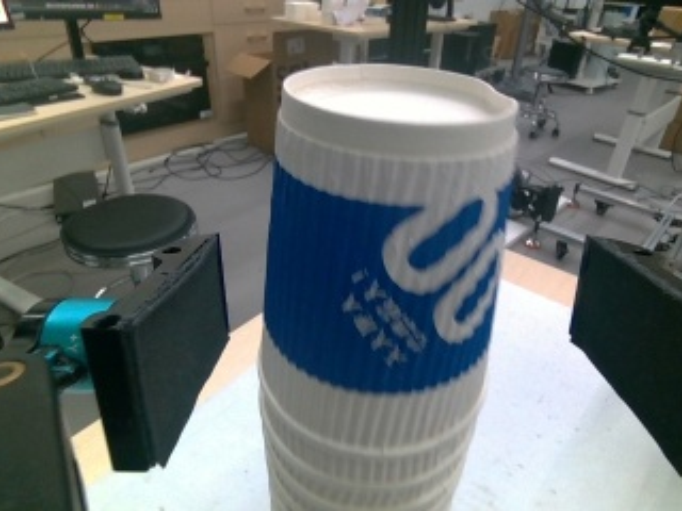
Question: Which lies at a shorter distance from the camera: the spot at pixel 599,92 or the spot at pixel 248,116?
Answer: Measured from the camera, the closer of the spot at pixel 599,92 and the spot at pixel 248,116 is the spot at pixel 248,116.

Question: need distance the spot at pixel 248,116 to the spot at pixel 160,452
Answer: From the spot at pixel 248,116 to the spot at pixel 160,452 it is 282 centimetres.

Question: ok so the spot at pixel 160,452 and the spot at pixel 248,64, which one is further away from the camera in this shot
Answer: Between the spot at pixel 160,452 and the spot at pixel 248,64, the object deeper in the scene is the spot at pixel 248,64.

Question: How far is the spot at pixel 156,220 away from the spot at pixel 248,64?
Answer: distance from the spot at pixel 156,220 to the spot at pixel 248,64 is roughly 153 centimetres

